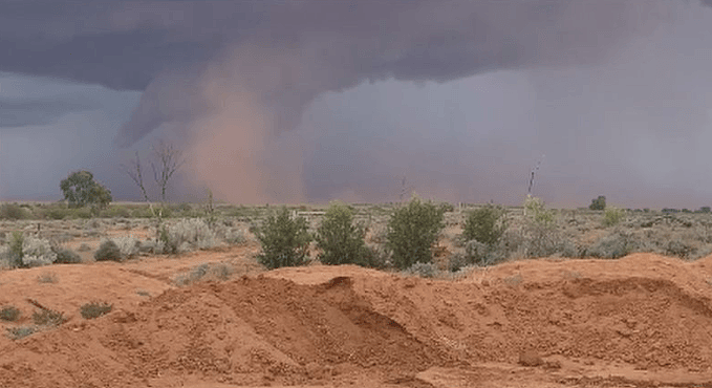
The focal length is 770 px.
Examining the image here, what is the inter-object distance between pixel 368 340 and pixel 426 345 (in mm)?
1030

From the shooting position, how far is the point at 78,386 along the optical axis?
11055 mm

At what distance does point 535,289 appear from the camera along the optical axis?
16.2 meters

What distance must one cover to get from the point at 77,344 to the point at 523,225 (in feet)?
78.0

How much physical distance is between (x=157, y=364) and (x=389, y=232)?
619 inches

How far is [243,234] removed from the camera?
3703 cm

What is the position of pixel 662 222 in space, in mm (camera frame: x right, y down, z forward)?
(17321, 1631, 43438)

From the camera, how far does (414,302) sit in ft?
48.6

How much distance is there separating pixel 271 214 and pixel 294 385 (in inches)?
606

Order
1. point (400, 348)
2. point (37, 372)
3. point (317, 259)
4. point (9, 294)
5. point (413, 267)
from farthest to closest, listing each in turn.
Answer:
point (317, 259), point (413, 267), point (9, 294), point (400, 348), point (37, 372)

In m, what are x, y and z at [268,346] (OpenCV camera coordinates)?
(-1.47, 2.58, 12.96)

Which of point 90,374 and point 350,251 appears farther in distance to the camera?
point 350,251

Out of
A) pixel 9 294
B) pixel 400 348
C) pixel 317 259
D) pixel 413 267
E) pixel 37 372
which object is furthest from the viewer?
pixel 317 259

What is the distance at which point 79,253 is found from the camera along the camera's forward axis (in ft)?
99.1

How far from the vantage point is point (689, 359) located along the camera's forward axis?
13469 mm

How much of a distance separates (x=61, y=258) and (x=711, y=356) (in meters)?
21.1

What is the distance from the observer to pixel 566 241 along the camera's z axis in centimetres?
2789

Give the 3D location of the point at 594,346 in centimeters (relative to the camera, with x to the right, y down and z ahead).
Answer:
(439, 281, 1415)

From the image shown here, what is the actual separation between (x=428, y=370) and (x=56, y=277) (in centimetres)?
1030

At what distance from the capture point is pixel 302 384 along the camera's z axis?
11.7 metres

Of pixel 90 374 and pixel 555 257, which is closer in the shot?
pixel 90 374

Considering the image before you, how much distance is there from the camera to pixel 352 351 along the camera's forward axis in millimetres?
13383

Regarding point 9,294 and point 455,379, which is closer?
point 455,379
